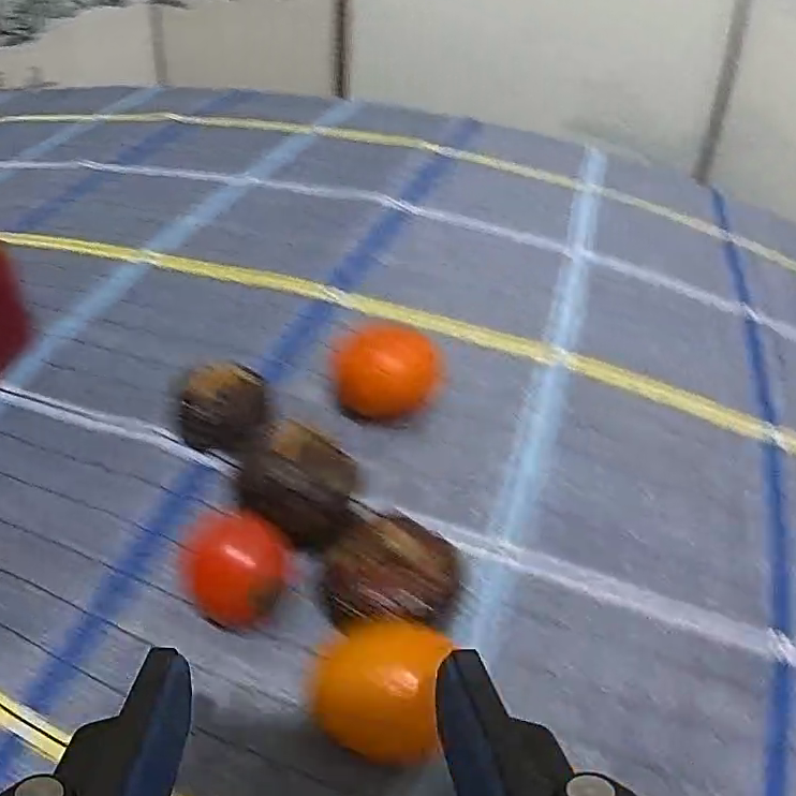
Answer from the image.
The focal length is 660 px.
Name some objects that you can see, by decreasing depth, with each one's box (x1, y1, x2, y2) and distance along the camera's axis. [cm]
1. orange fruit: [330, 323, 442, 419]; 22.0 cm
2. dark brown mushroom: [176, 362, 272, 455]; 21.8 cm
3. dark brown mushroom: [236, 421, 360, 550]; 18.2 cm
4. dark brown mushroom: [321, 513, 463, 630]; 17.1 cm
5. red tomato: [182, 512, 291, 629]; 16.8 cm
6. orange fruit: [309, 619, 454, 765]; 14.3 cm

